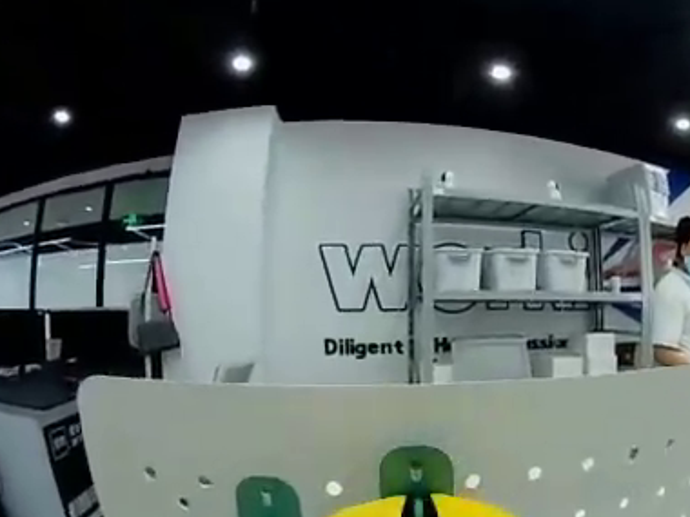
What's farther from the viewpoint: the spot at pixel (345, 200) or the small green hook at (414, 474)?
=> The spot at pixel (345, 200)
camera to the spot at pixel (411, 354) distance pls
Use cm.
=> About 249.4 cm
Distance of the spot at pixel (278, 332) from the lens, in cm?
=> About 255.5 cm
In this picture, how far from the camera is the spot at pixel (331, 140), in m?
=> About 2.752 m
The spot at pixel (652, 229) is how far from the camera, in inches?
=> About 84.1 in
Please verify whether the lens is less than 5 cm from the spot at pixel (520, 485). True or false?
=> False
